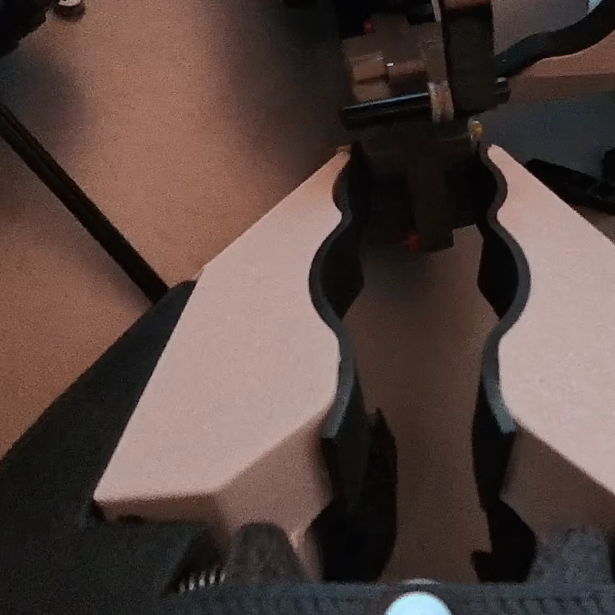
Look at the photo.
Tell me the distance from the viewpoint to the spot at pixel (19,312).
14.3 centimeters
Work out how far the spot at pixel (97,351) is from the spot at pixel (517,54).
11.7 centimeters
Give the depth of the spot at pixel (386,329) relative to the camera.
15.5 centimeters
closer to camera: the spot at pixel (517,54) or the spot at pixel (138,522)?
The spot at pixel (138,522)
At what distance from the camera does the spot at pixel (77,24) appear?
15.6 centimeters
